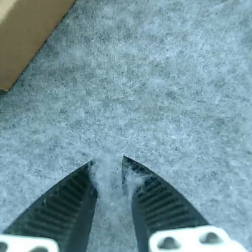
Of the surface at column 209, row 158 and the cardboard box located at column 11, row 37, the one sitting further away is the surface at column 209, row 158.
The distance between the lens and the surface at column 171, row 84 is 13 cm.
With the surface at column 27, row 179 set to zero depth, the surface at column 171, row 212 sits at -4 cm.
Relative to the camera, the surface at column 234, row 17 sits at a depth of 13 cm.
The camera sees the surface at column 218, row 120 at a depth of 13 cm.
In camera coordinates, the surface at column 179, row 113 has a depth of 13 cm.
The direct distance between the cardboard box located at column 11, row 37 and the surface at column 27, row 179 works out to 7 cm.
